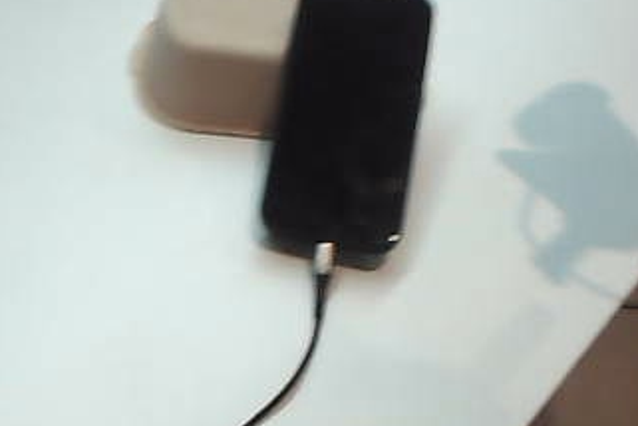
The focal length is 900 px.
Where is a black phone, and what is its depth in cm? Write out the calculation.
Pixel: (346, 118)
Opposite edges: (278, 111), (414, 133)
Size in pixels = sqrt((414 - 278)^2 + (133 - 111)^2) = 138 px
Real size ≈ 7.9 cm
Distance = focal length * real size / size in pixels = 900 * 7.9 / 138 = 51.5 cm
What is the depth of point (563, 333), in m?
0.506
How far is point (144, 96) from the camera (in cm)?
57.4
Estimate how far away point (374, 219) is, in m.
0.504
